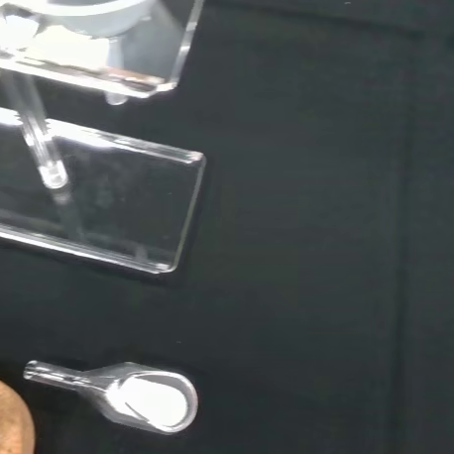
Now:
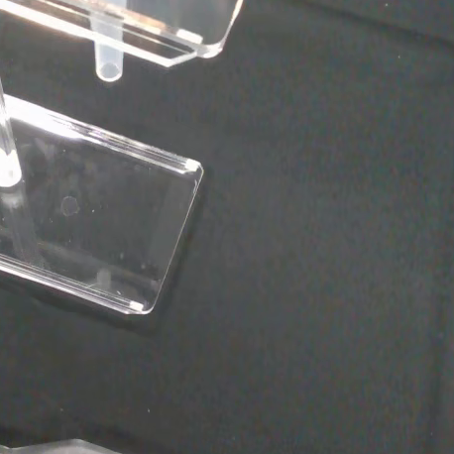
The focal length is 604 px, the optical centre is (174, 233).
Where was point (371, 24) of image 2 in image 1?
[335, 20]
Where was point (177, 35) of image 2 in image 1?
[143, 79]
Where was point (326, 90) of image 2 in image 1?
[300, 81]
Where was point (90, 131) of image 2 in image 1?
[115, 139]
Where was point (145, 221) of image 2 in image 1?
[163, 202]
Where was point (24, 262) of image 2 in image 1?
[76, 242]
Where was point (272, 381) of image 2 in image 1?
[270, 311]
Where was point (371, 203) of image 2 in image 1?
[342, 168]
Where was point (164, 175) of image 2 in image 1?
[174, 166]
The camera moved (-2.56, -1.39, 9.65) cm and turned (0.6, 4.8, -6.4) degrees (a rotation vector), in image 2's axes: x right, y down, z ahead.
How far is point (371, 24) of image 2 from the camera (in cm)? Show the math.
Same point in image 1: (335, 20)
Lens distortion: small
Without the rotation = (335, 20) rotated by (-0.6, -4.8, 6.4) degrees = (303, 47)
Shift in x = 303 - 371 = -68 px
Pixels from centre = 303 - 174 = 129 px
Depth = (focal length * move right - pixels from centre * move ahead) / shift = (604 * (-2.56) - 129 * 9.65) / (-68) = (-1546.24 - 1244.85) / (-68) = -2791.09 / (-68) = 41.0 cm
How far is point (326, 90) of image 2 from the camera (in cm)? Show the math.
Same point in image 1: (300, 81)
Lens distortion: small
Without the rotation = (300, 81) rotated by (-0.6, -4.8, 6.4) degrees = (263, 102)
Shift in x = 263 - 326 = -63 px
Pixels from centre = 263 - 174 = 89 px
Depth = (focal length * move right - pixels from centre * move ahead) / shift = (604 * (-2.56) - 89 * 9.65) / (-63) = (-1546.24 - 858.85) / (-63) = -2405.09 / (-63) = 38.2 cm
